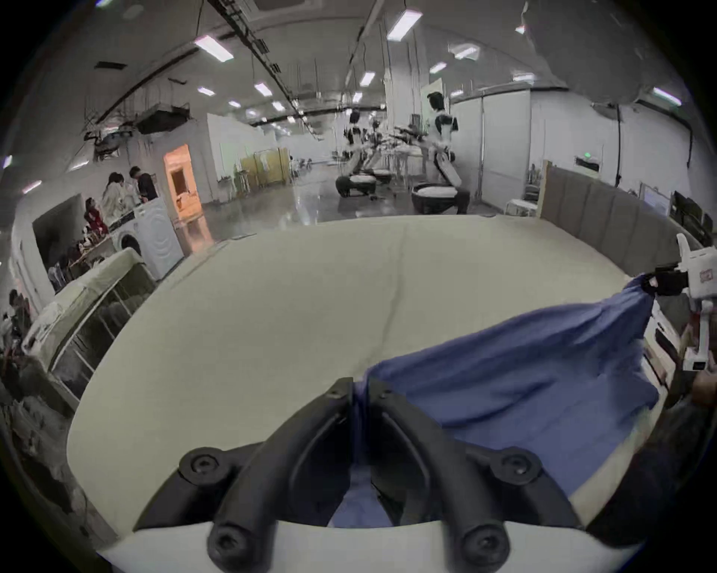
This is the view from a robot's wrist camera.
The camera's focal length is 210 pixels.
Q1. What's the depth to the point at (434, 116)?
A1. Looking through the camera, the point at (434, 116) is about 179 cm away.

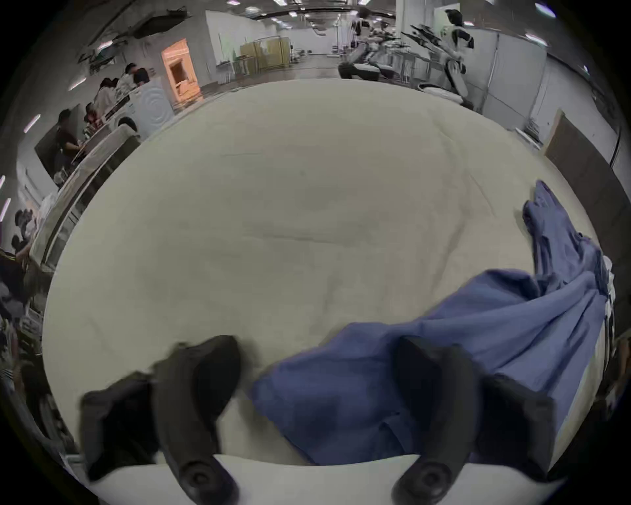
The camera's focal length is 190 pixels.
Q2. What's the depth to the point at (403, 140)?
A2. Looking through the camera, the point at (403, 140) is about 20 cm away.

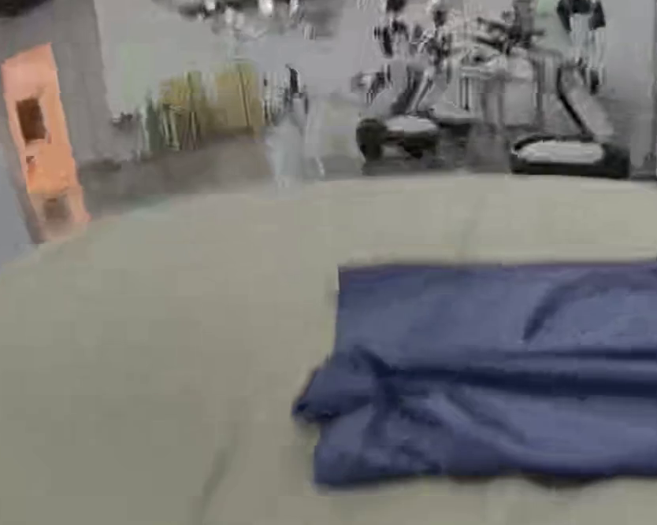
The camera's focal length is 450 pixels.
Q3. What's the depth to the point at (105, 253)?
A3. Looking through the camera, the point at (105, 253) is about 76 cm away.

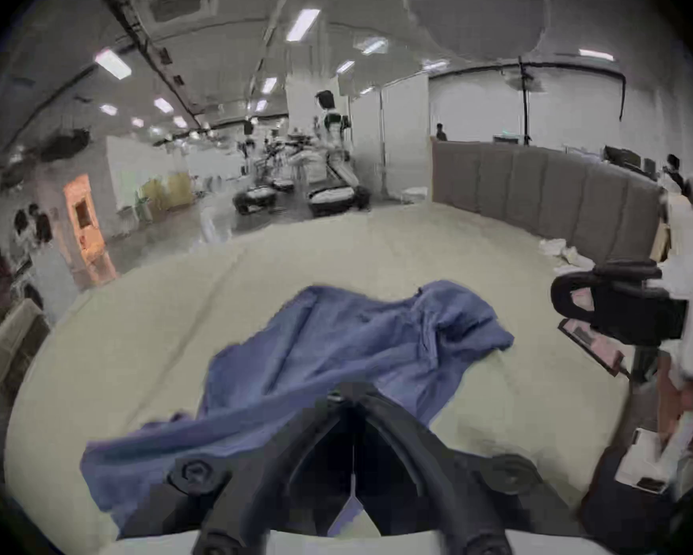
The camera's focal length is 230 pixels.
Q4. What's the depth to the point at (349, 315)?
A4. Looking through the camera, the point at (349, 315) is about 37 cm away.

